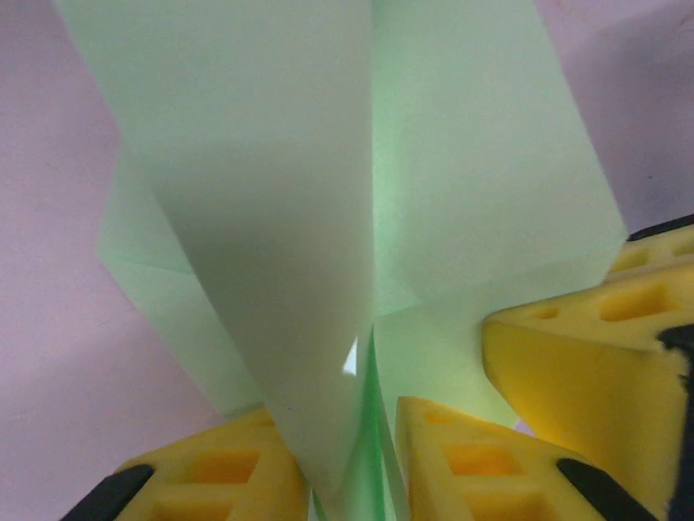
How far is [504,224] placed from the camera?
0.344 feet

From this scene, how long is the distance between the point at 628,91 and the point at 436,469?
104 millimetres

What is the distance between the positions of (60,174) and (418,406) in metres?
0.082

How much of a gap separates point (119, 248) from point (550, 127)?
102 millimetres

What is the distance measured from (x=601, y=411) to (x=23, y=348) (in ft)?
0.349

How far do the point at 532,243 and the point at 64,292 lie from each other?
10.8cm

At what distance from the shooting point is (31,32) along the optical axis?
7.3cm

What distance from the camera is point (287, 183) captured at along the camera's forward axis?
9.0cm

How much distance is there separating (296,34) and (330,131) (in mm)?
20

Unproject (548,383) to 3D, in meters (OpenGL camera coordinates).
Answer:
(0.035, -0.021, -0.073)

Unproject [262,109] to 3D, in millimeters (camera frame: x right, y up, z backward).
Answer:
(-17, 30, -86)

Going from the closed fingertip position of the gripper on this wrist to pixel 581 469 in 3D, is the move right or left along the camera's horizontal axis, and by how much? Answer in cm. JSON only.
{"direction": "right", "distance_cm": 3.2}

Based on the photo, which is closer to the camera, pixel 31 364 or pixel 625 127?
pixel 31 364

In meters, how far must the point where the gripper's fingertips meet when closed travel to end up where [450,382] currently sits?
0.031

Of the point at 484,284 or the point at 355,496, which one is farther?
the point at 484,284

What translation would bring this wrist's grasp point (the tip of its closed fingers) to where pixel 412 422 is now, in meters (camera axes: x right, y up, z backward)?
(0.010, 0.006, 0.017)

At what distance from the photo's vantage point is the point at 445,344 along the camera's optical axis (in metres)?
0.108

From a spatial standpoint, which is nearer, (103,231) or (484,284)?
(103,231)

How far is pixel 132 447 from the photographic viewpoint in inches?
3.87

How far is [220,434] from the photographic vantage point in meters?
0.074

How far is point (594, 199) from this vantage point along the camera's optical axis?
0.368 feet

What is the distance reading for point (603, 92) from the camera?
0.106 meters

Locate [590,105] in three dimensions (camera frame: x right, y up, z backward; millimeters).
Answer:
(61, 38, -106)

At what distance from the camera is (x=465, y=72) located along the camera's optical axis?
0.304 ft

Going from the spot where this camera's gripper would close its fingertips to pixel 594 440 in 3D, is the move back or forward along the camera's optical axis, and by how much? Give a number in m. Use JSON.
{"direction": "back", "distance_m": 0.030}
